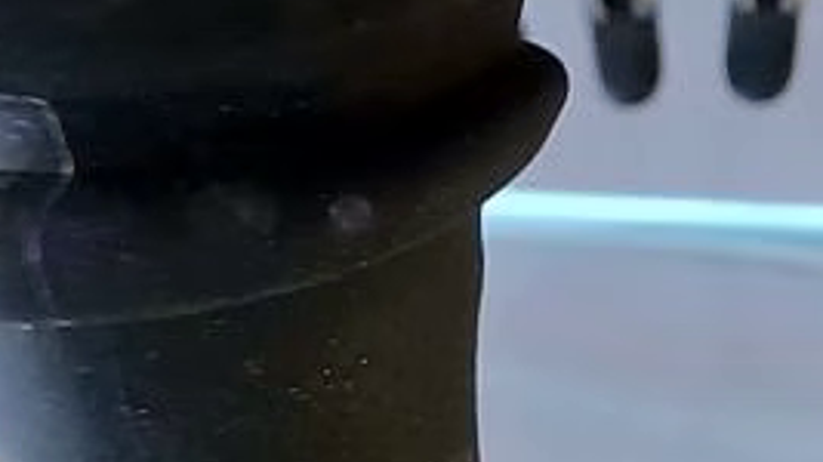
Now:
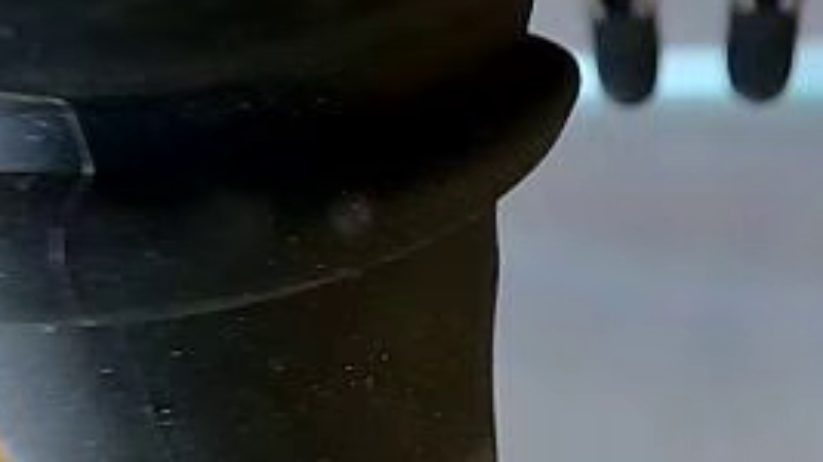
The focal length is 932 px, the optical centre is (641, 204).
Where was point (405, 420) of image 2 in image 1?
on the gripper
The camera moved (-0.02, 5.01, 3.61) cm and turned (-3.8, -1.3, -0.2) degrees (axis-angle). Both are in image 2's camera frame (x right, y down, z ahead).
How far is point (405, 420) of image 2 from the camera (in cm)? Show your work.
Same point in image 1: it moves with the camera, so can't triangulate
Depth by eye ≈ 8.2 cm
